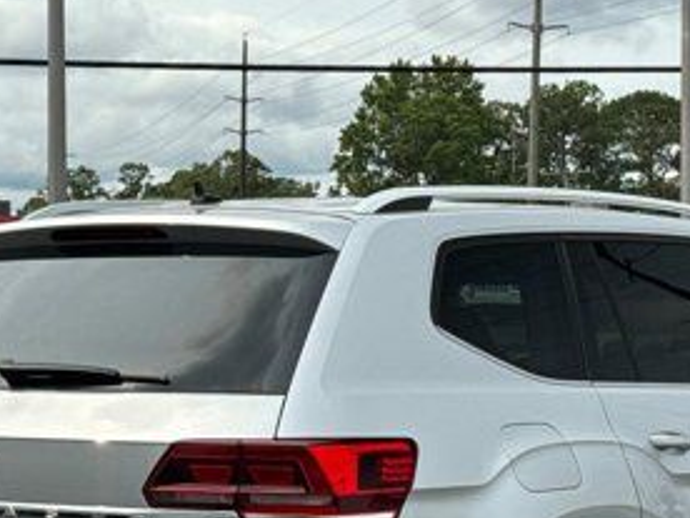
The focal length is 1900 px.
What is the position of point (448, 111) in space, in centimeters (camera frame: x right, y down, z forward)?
(416, -589, 7657)

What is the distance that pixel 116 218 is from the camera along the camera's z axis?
4.78 m

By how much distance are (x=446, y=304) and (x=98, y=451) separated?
0.96 metres

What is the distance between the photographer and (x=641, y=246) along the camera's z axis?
5.52m

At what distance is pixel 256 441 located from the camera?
4.16 m

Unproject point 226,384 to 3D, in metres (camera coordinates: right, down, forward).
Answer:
(-0.27, 0.28, 4.29)

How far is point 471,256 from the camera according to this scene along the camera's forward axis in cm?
485

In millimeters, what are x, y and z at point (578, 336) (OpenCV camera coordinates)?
(623, 206, 5047)

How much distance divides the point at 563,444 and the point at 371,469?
0.71m

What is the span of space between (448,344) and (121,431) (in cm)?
84

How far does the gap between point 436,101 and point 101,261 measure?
73008mm

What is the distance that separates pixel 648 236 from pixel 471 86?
7338 cm

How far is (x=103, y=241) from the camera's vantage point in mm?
4786

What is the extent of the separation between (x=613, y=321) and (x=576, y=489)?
69cm

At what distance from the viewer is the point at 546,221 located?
17.0ft

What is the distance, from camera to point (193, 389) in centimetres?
430

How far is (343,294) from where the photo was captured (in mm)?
4445

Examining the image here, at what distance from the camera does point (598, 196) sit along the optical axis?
562 cm
